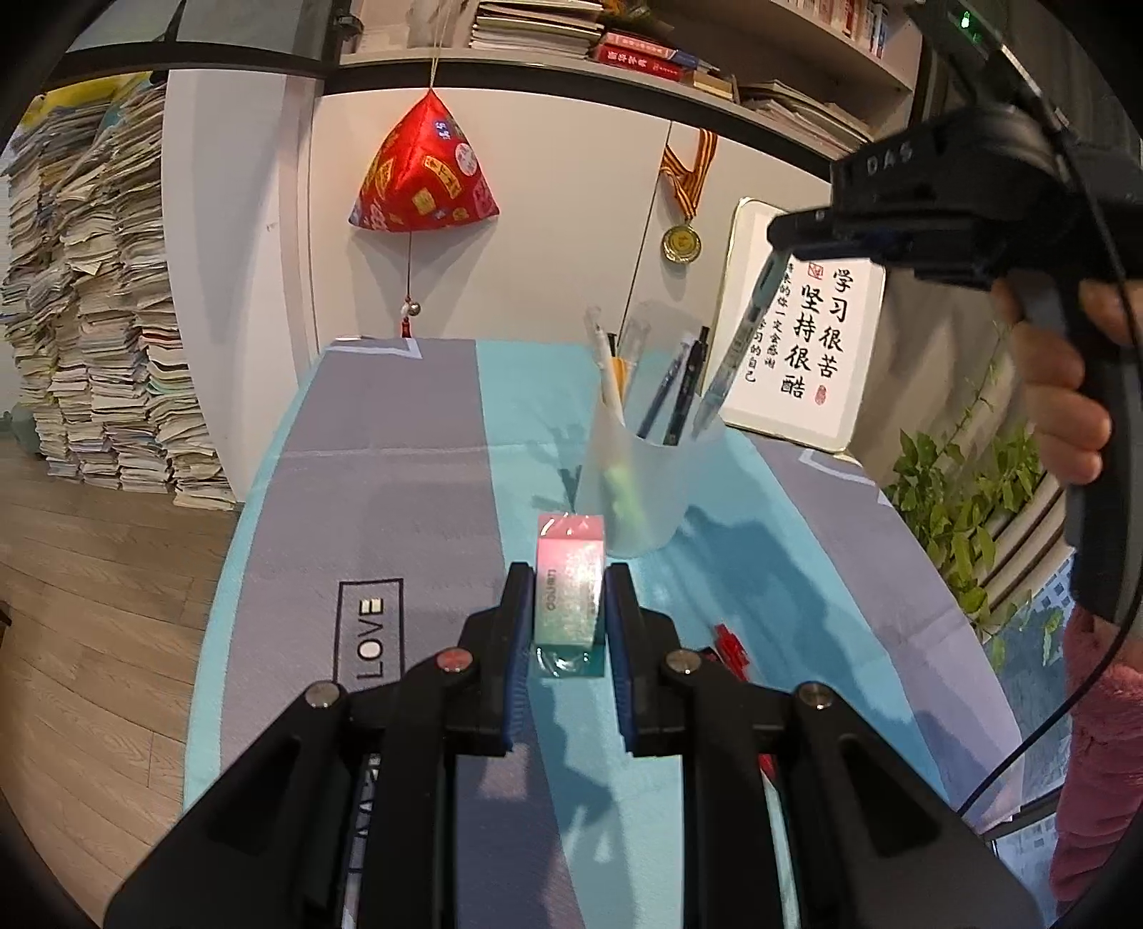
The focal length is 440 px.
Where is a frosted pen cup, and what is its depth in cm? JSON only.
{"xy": [641, 485], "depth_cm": 23.8}
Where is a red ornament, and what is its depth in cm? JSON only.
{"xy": [426, 179], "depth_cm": 38.5}
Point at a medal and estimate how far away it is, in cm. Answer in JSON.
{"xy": [680, 240], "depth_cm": 61.2}
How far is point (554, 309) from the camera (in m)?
0.675
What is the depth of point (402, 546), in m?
0.252
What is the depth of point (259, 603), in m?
0.196
